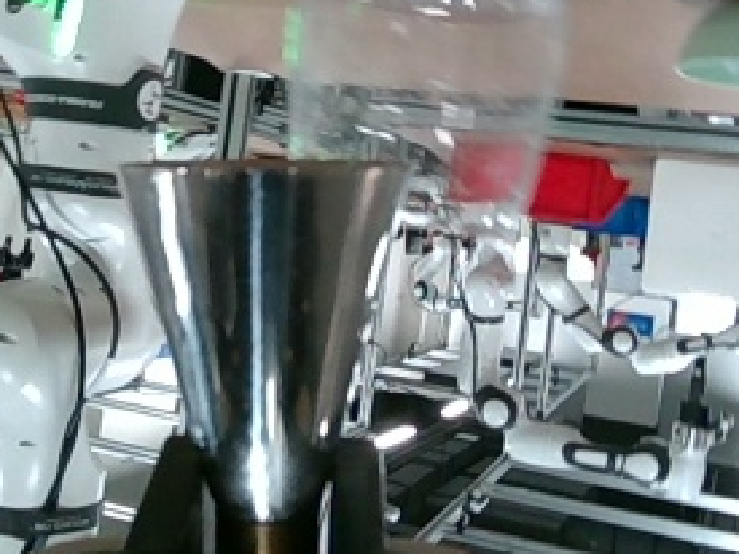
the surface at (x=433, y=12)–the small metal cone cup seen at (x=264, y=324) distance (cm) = 16.5
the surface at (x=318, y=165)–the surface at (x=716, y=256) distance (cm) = 210.8
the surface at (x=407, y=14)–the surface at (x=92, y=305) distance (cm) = 65.2
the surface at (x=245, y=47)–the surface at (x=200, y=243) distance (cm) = 126.1
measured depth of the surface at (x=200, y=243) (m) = 0.129
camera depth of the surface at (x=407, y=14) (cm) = 27.6
